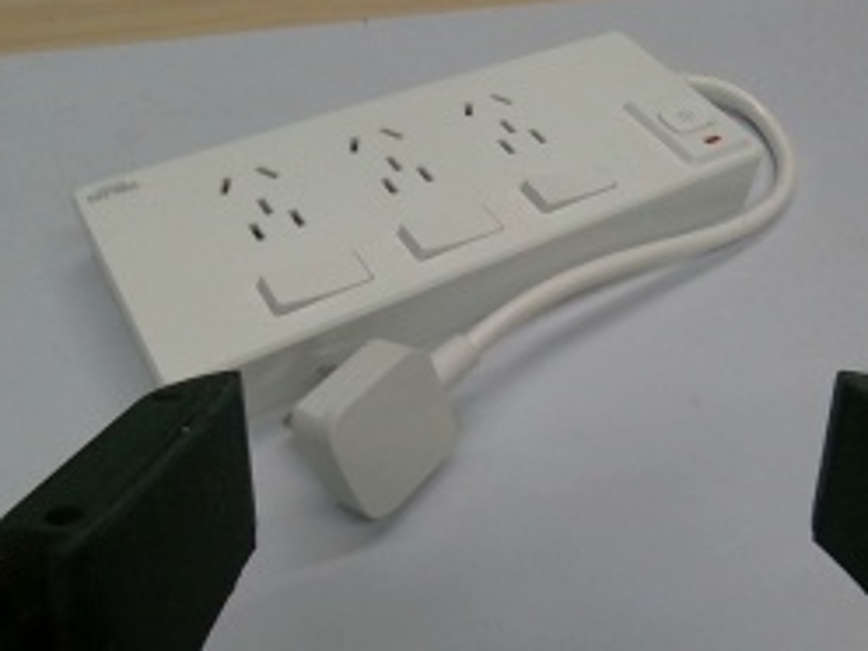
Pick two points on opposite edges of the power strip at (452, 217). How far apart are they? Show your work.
True size ≈ 21.0 cm
Edges: (128, 312), (749, 131)
Size in the image = √((749 − 128)² + (312 − 131)²) = 647 px
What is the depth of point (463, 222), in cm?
22.8
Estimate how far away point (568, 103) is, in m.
0.268
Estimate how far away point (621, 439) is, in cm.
21.8
